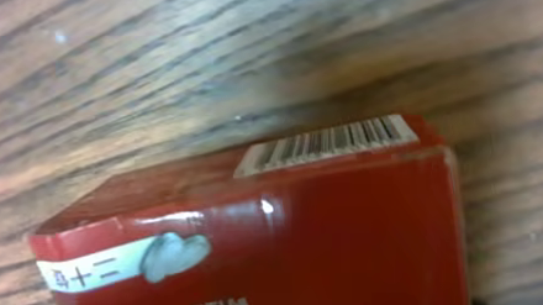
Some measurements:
How far into the scene is point (470, 205), counting from the camera? Report lengths in mm. Roughly is fine. Format: JSON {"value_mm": 86}
Distance of point (17, 20) from the lens? Report lengths in mm. Roughly is fine. Format: JSON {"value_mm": 89}
At what distance from the camera does point (261, 152) appear? Report lengths in mm. Roughly is fine. Format: JSON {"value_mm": 79}
Is it more than 160 millimetres from the camera to point (356, 68)? Format: JSON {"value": false}
Distance of point (257, 251) from the lens? Report lengths in mm. Roughly is fine. Format: JSON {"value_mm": 60}
What's the distance to point (328, 151) from the camera position? Report lengths in mm. Roughly is fine. Format: JSON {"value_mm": 66}
please estimate depth for point (131, 217)
Report lengths in mm. Roughly is fine. Format: JSON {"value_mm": 63}
